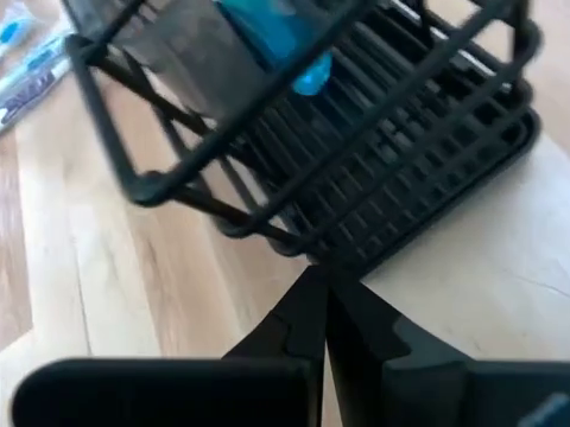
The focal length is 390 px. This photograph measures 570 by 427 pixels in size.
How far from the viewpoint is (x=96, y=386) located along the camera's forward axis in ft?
0.117

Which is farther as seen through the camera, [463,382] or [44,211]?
[44,211]

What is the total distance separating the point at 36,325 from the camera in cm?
22.1

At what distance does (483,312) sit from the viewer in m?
0.118

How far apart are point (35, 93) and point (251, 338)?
1.002 ft

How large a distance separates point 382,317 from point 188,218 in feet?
0.436

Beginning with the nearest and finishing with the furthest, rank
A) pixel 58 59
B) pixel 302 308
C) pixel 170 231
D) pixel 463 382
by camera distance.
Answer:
pixel 463 382 → pixel 302 308 → pixel 170 231 → pixel 58 59

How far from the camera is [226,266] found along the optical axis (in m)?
0.169

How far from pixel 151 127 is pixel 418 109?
147mm

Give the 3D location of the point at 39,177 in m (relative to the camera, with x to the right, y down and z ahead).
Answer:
(-0.166, -0.024, 0.260)

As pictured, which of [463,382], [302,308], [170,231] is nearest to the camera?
[463,382]

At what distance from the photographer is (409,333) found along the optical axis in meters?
0.066

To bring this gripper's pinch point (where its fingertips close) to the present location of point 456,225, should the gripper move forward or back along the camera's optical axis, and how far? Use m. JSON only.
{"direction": "forward", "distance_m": 0.020}

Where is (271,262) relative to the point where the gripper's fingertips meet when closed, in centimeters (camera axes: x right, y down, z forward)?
(-1.7, 0.1, 5.0)

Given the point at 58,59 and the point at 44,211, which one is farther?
the point at 58,59

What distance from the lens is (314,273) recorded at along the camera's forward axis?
0.324ft

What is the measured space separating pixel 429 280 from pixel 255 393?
106 millimetres

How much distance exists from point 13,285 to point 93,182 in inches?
3.40

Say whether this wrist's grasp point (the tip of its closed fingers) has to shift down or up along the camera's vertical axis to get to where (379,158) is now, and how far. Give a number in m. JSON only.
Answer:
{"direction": "up", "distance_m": 0.039}

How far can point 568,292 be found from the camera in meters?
0.110

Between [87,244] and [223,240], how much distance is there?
0.314 feet

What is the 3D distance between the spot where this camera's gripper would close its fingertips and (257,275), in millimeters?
57

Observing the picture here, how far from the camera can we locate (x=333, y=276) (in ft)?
0.319

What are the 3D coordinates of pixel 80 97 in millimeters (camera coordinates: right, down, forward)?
(-140, -79, 263)

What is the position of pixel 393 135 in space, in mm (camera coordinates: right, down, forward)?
(40, -28, 140)

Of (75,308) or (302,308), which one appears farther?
(75,308)

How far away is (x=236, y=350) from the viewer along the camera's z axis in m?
0.062
